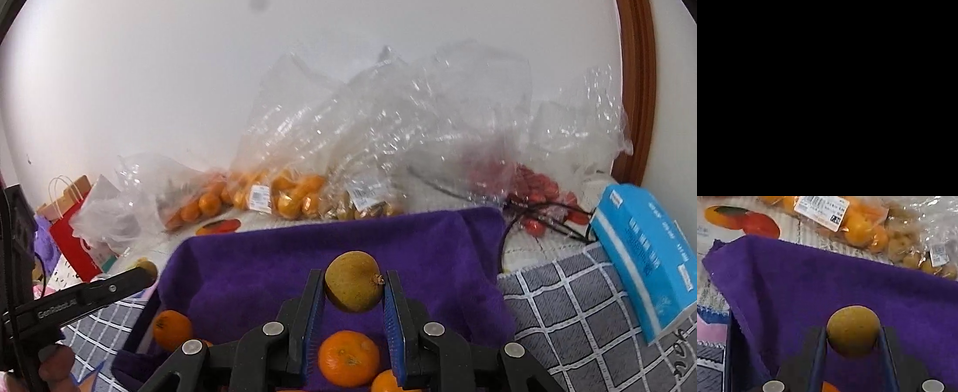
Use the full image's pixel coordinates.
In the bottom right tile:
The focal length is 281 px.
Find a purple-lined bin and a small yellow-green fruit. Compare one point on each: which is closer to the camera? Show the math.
Purple-lined bin: pixel (948, 324), depth ≈ 29.2 cm
Small yellow-green fruit: pixel (853, 330), depth ≈ 11.5 cm
Comparison: 11.5 < 29.2
Closer: small yellow-green fruit
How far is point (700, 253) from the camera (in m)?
0.216
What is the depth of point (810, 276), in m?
0.232
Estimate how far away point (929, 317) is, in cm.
28.7
